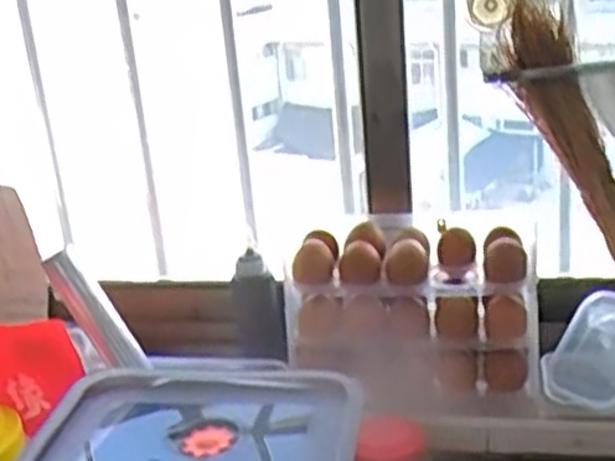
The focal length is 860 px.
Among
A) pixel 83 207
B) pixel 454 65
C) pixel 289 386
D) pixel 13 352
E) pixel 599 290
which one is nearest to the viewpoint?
pixel 289 386

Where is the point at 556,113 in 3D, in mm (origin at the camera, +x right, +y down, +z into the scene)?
(247, -116, 862)

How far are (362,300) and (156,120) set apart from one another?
339 mm

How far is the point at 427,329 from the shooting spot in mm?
877

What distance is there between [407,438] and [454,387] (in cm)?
10.5

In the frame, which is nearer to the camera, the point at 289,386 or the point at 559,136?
the point at 289,386

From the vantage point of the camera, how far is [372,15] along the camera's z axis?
0.830m

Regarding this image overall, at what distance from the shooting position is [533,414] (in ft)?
2.884

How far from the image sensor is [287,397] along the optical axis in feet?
2.043

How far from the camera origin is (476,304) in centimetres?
86.1

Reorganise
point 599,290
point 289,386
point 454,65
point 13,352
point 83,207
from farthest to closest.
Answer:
1. point 83,207
2. point 454,65
3. point 599,290
4. point 13,352
5. point 289,386

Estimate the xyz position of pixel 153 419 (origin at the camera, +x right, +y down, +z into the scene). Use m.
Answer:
(-0.109, 0.133, 0.609)

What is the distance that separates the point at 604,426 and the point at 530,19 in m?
0.397

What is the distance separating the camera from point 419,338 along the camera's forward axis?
88.1 cm

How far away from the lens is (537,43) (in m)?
0.842

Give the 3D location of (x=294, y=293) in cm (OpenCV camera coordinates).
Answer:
(-1.3, 6.4, 88.8)

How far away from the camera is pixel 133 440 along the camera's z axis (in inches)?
23.24

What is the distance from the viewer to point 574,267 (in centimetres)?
107.7

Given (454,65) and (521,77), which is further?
(454,65)

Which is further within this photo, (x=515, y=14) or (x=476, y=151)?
(x=476, y=151)

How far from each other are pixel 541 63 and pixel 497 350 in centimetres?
28.5

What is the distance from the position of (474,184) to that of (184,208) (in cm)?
40.9

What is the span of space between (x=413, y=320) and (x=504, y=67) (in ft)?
0.876
